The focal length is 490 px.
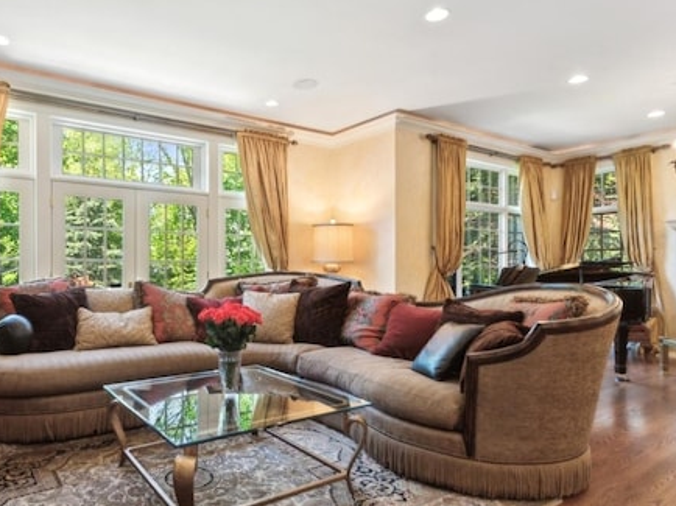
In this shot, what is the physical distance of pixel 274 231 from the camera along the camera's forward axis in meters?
5.24

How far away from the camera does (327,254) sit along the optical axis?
5.37 m

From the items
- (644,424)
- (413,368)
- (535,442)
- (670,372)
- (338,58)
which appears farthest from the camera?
(670,372)

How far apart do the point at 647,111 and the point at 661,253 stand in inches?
71.0

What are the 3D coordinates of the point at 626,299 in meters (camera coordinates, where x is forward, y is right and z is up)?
(4.63, 2.63, -0.44)

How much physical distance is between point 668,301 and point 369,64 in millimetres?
4641

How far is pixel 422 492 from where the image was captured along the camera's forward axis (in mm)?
2222

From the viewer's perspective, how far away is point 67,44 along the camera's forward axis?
11.6ft

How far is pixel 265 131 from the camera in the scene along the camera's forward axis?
5.31 meters

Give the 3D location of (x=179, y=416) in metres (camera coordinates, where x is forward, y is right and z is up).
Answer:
(2.05, -0.68, -0.70)

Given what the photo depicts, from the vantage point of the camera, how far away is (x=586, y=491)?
7.46ft

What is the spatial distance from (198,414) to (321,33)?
264cm

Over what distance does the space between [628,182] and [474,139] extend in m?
2.01

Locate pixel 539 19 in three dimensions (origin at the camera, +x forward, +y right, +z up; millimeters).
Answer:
(3328, 1285, 1490)

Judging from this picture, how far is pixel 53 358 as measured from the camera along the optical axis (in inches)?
114

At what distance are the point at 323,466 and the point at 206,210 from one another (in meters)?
3.25

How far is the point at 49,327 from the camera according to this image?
3.20 meters

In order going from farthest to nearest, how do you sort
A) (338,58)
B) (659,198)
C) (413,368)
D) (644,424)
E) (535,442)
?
(659,198) → (338,58) → (644,424) → (413,368) → (535,442)

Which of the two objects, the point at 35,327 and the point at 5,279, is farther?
the point at 5,279

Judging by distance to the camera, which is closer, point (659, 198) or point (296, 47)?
point (296, 47)

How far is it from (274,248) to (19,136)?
8.20 feet

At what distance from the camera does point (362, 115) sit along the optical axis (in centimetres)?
524

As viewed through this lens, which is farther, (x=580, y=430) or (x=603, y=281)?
(x=603, y=281)
